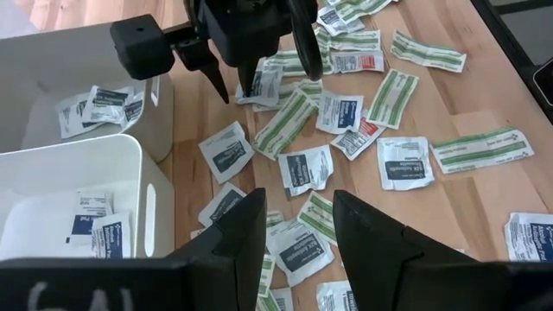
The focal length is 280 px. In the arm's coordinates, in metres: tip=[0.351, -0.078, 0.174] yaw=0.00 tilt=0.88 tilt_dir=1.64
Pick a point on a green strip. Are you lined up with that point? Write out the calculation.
Green strip: pixel (490, 154)
Where the gripper would land if lowered straight down: (305, 270)
Error right in the picture ≈ 0.191 m
Error up in the picture ≈ 0.106 m
Picture right, in the arm's axes = (cos(yaw), sin(yaw)) = (cos(0.00), sin(0.00)) = (1.000, 0.000)
Picture up, in the arm's axes = (-sin(yaw), cos(yaw)) = (0.000, 1.000)
Move = error right · picture right + error up · picture up = 0.191 · (1.000, 0.000) + 0.106 · (0.000, 1.000) = (0.191, 0.106) m
Target = tip + move = (0.351, -0.078) + (0.191, 0.106) = (0.542, 0.028) m
Length of the move = √(0.191² + 0.106²) = 0.218 m
Lined up (within 0.02 m)? 0.218 ≥ 0.02, so no
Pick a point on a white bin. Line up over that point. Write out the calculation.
White bin: pixel (102, 163)
Where the gripper would land if lowered straight down: (305, 270)
Error right in the picture ≈ -0.185 m
Error up in the picture ≈ 0.088 m
Picture right, in the arm's axes = (cos(yaw), sin(yaw)) = (cos(0.00), sin(0.00)) = (1.000, 0.000)
Picture up, in the arm's axes = (-sin(yaw), cos(yaw)) = (0.000, 1.000)
Move = error right · picture right + error up · picture up = -0.185 · (1.000, 0.000) + 0.088 · (0.000, 1.000) = (-0.185, 0.088) m
Target = tip + move = (0.351, -0.078) + (-0.185, 0.088) = (0.166, 0.010) m
Length of the move = √((-0.185)² + 0.088²) = 0.205 m
Lined up to begin with (within 0.02 m)? 0.205 ≥ 0.02, so no
